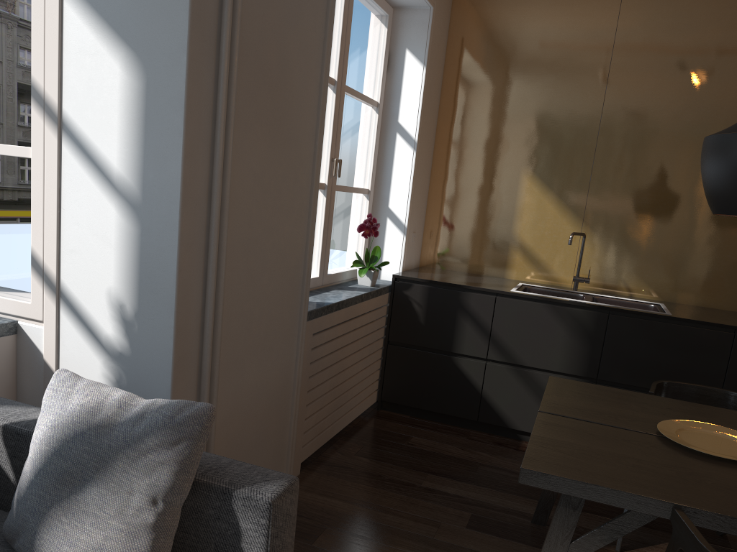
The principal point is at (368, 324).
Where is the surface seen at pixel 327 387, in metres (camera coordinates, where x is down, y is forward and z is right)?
(0.32, 3.22, -0.21)

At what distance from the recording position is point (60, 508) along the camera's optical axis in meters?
1.40

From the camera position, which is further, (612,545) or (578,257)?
(578,257)

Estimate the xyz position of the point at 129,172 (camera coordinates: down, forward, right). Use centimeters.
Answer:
(-45, 191, -72)

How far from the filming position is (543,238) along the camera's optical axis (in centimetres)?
427

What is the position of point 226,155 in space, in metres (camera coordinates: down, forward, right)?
(-0.53, 2.00, -0.45)

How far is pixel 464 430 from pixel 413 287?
0.94m

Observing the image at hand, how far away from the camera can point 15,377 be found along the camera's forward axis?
7.18 ft

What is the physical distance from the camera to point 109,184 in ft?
6.37

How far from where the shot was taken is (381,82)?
12.8 ft

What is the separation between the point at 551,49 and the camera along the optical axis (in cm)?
407

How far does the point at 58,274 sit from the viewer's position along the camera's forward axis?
2062 mm

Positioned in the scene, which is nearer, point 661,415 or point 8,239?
point 661,415

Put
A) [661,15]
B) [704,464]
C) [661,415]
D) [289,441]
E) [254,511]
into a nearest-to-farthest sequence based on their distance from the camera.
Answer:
[254,511], [704,464], [661,415], [289,441], [661,15]

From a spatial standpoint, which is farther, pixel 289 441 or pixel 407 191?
pixel 407 191

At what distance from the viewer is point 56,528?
139cm

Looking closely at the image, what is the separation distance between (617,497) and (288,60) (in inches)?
71.7

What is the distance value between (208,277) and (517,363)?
2.24 metres

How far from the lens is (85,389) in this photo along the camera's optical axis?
1.56 meters

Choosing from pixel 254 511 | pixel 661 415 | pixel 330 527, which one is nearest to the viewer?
pixel 254 511

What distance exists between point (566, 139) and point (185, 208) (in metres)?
3.01

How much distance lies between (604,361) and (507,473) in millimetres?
864

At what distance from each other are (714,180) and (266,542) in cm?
163
